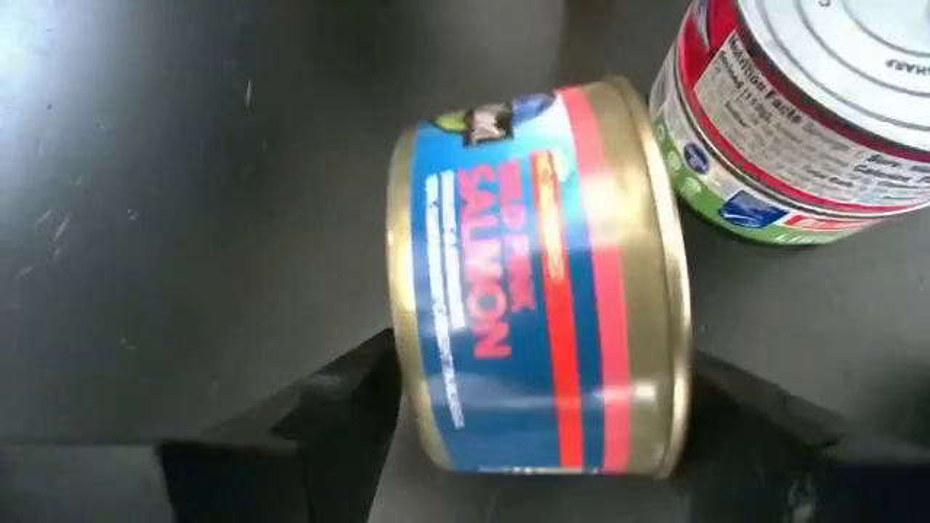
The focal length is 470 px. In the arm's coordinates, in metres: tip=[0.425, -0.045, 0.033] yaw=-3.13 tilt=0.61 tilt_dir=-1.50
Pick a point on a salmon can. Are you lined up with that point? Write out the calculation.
Salmon can: pixel (538, 270)
Going straight down, the gripper lands at: (512, 347)
Error right in the picture ≈ 0.002 m
Error up in the picture ≈ 0.007 m
Picture right, in the arm's axes = (cos(yaw), sin(yaw)) = (cos(-3.13), sin(-3.13)) = (-1.000, -0.012)
Picture up, in the arm's axes = (-sin(yaw), cos(yaw)) = (0.012, -1.000)
Move = error right * picture right + error up * picture up = 0.002 * (-1.000, -0.012) + 0.007 * (0.012, -1.000) = (-0.002, -0.007) m
Goal = tip + move = (0.425, -0.045) + (-0.002, -0.007) = (0.423, -0.052) m
Distance to move = sqrt((-0.002)^2 + (-0.007)^2) = 0.007 m
Lined up (within 0.02 m)? 0.007 < 0.02, so yes
